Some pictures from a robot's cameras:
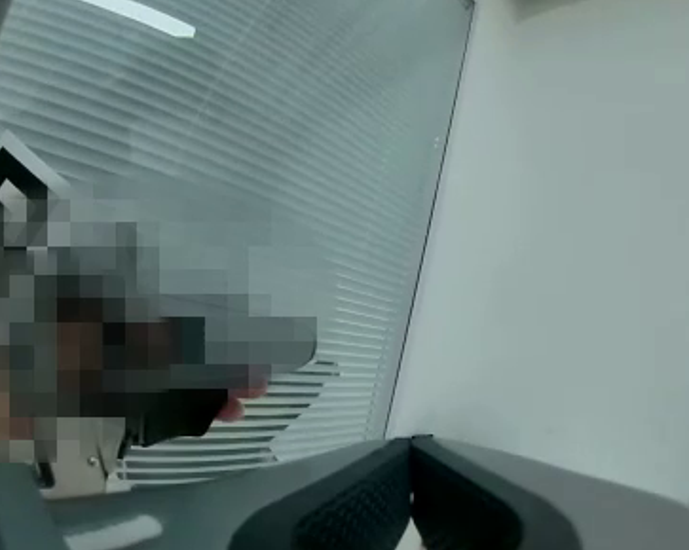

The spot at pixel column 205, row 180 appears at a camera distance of forty-six centimetres.
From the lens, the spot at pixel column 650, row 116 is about fifty-one centimetres away.
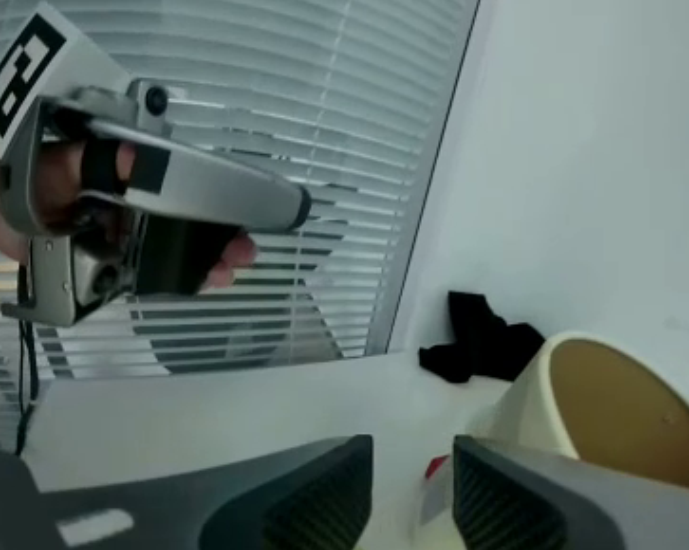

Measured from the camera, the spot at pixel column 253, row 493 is six centimetres away.
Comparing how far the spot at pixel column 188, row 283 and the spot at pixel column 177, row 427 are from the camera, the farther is the spot at pixel column 177, row 427.
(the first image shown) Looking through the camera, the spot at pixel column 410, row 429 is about seventy centimetres away.
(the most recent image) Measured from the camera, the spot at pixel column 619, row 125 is thirty-four centimetres away.
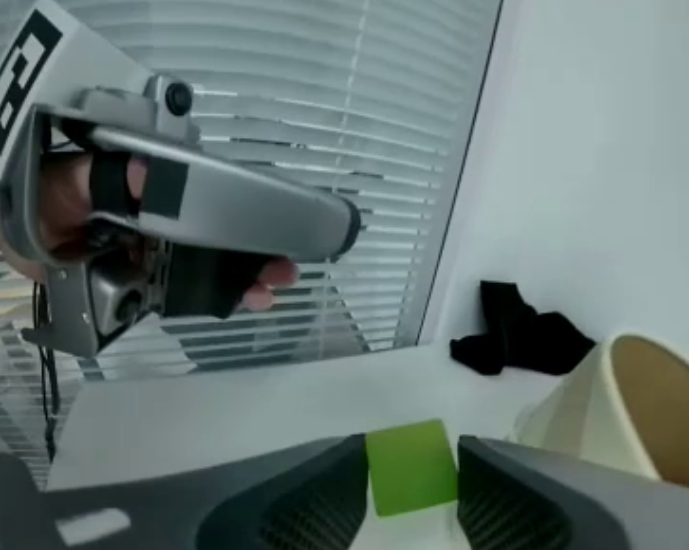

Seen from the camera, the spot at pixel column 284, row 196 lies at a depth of nine centimetres.
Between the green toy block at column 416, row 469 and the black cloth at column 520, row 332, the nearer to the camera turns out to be the green toy block.
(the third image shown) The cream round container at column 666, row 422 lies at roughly twelve centimetres from the camera.
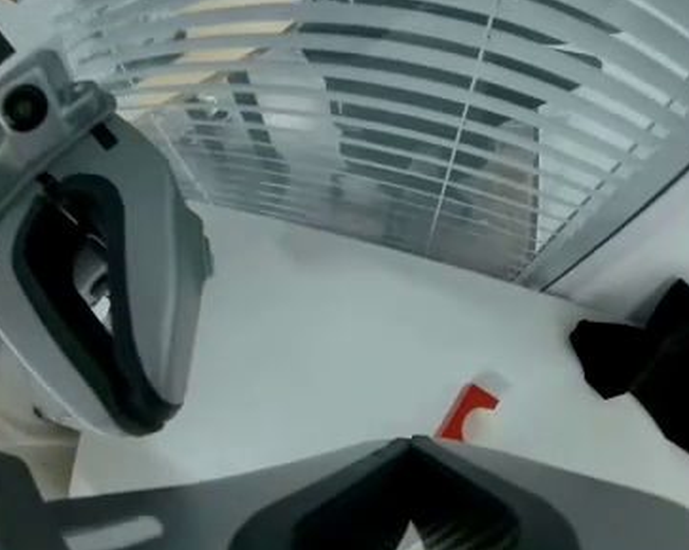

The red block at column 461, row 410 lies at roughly twenty-four centimetres from the camera.
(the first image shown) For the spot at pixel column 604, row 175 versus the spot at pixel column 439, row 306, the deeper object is the spot at pixel column 439, row 306.
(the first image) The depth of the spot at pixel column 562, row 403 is fifty-seven centimetres.
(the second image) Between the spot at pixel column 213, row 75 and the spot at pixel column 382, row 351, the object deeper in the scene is the spot at pixel column 382, row 351.
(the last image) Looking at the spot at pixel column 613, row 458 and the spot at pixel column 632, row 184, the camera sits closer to the spot at pixel column 632, row 184.
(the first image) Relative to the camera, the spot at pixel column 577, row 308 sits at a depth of sixty-one centimetres.
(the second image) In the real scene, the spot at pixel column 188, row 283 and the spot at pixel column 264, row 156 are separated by twenty-two centimetres, point to point.
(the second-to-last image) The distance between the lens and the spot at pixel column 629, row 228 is thirty-five centimetres.
